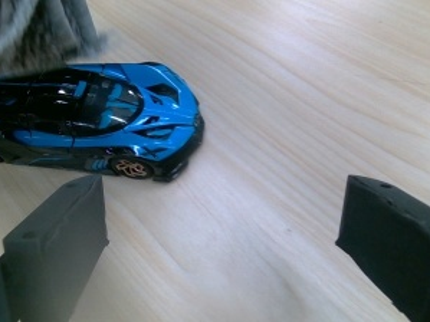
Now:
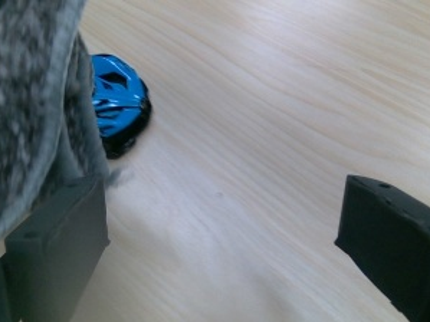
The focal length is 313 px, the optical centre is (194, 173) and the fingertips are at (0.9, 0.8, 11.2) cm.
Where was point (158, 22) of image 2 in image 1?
[204, 24]
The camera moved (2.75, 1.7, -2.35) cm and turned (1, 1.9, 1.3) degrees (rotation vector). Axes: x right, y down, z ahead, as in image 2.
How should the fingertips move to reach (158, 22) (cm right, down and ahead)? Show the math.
In image 1: (204, 24)
Lens distortion: small
With the camera's turn undone = (204, 24) rotated by (-1, -1.9, -1.3) degrees = (190, 31)
Disparity in x = 190 - 158 = 32 px
Pixels from centre = 190 - 194 = -4 px
Depth = (focal length * move right - pixels from centre * move ahead) / disparity = (313 * 2.75 - (-4) * (-2.35)) / 32 = (860.75 - 9.4) / 32 = 851.35 / 32 = 26.6 cm
Right of the camera = (x - centre x) * depth / focal length = (158 - 194) * 26.6 / 313 = -3.1 cm
Down from the camera = (y - centre y) * depth / focal length = (22 - 173) * 26.6 / 313 = -12.8 cm
Offset = (right, down, depth) - fingertips = (-3.1, -12.8, 26.6) - (0.9, 0.8, 11.2) = (-4.0, -13.6, 15.4) cm
Between the fingers? no
